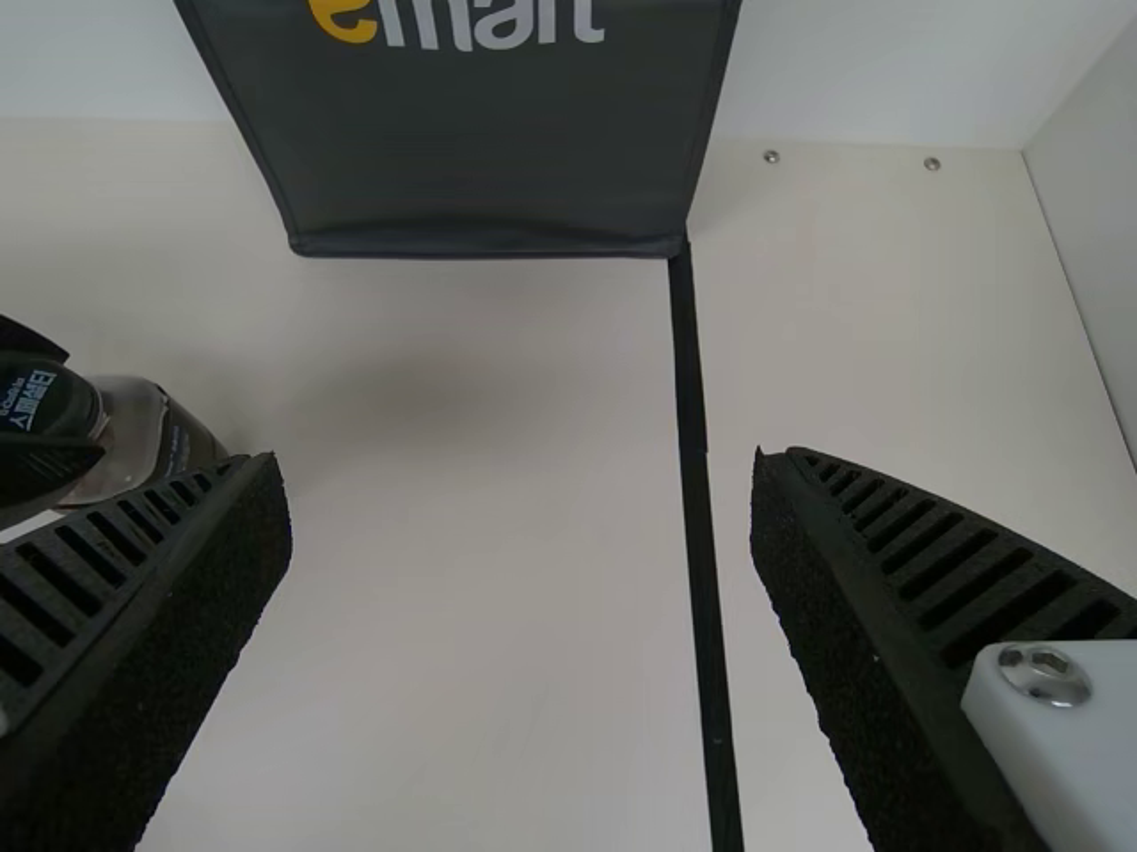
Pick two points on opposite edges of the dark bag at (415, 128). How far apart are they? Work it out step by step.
True size ≈ 28.9 cm
Endpoints: (240, 128), (709, 128)
Size in pixels = 709 − 240 = 469 px
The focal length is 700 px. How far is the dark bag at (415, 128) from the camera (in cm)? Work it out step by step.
Depth = focal length × true size ÷ size in pixels = 700 × 28.9 ÷ 469 = 43.1 cm
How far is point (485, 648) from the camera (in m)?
0.41
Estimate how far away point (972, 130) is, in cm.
58.8
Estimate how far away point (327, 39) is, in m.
0.36
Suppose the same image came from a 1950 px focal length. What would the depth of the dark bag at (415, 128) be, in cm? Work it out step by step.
Depth = focal length × true size ÷ size in pixels = 1950 × 28.9 ÷ 469 = 120.2 cm
